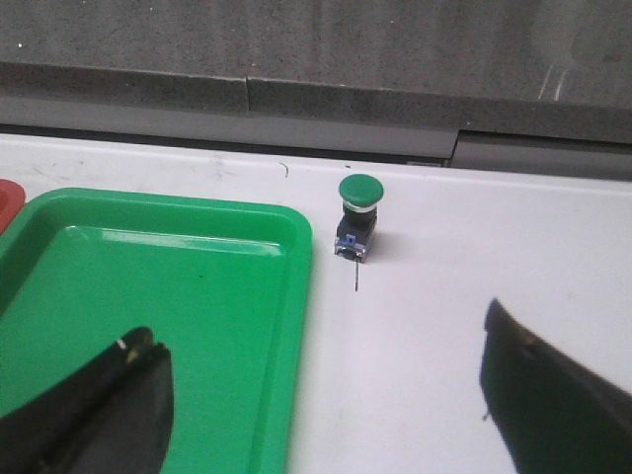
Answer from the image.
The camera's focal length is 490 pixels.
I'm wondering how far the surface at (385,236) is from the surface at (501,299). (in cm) The distance is about 11.7 centimetres.
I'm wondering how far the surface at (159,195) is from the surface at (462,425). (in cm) The distance is about 32.0 centimetres.
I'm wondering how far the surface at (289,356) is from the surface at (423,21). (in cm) The distance is about 46.6 centimetres.
